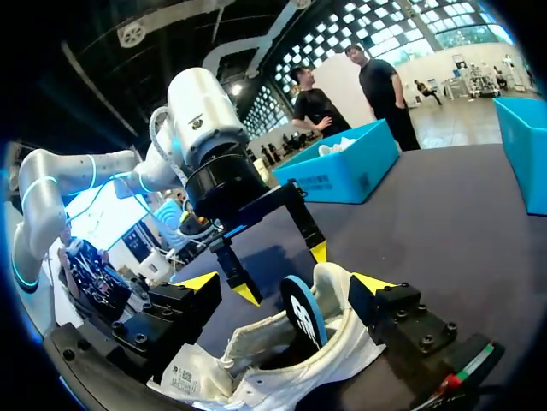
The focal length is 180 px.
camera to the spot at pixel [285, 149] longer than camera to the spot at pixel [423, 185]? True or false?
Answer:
true
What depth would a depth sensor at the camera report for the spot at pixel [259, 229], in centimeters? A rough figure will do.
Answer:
~66 centimeters
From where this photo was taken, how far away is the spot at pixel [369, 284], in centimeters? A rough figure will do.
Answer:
~8 centimeters
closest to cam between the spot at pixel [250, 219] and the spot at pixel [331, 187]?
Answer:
the spot at pixel [250, 219]
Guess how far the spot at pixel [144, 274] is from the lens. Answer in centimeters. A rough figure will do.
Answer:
~310 centimeters
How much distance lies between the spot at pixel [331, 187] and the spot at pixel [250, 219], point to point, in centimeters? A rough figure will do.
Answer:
~33 centimeters
